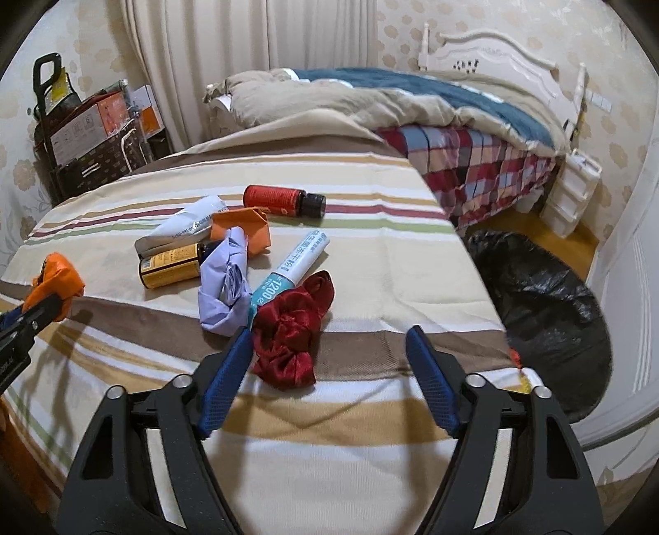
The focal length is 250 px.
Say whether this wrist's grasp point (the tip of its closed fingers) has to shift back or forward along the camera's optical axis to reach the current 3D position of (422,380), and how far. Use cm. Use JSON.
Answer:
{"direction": "back", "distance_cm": 3.8}

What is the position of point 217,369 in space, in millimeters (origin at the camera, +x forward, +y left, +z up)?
(78, 40, -37)

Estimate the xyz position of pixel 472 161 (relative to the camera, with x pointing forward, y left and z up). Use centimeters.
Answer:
(59.6, -40.2, 29.4)

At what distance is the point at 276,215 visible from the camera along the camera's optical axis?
21.2 centimetres

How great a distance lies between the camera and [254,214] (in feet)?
0.552

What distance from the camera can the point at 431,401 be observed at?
79mm

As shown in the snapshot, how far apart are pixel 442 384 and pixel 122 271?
0.805 ft

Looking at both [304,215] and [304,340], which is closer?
[304,340]

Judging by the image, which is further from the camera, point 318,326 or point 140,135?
point 140,135

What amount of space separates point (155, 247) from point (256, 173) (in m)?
0.153

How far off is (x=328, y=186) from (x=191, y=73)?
1835mm

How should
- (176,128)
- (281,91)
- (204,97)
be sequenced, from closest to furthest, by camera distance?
(281,91) → (204,97) → (176,128)

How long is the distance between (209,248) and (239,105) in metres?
0.567

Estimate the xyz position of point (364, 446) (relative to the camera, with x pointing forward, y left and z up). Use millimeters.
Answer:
(96, -16, -84)

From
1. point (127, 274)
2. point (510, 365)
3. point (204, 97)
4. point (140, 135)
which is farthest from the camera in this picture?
point (204, 97)

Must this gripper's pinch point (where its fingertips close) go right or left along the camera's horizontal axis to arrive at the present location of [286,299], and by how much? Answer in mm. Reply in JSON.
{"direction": "left", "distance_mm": 23}

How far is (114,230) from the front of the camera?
21.3cm

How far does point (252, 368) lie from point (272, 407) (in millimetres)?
23

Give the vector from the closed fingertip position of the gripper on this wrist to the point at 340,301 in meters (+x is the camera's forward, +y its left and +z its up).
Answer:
(0.023, -0.005, 0.015)

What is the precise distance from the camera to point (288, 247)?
186 mm

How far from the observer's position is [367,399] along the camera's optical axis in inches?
4.40

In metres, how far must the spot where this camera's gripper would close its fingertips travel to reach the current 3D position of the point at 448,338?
0.068

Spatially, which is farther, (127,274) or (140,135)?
(140,135)

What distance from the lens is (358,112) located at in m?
0.383

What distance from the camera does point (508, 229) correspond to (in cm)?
120.0

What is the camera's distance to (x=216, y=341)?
0.438ft

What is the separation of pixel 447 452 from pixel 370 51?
2671 mm
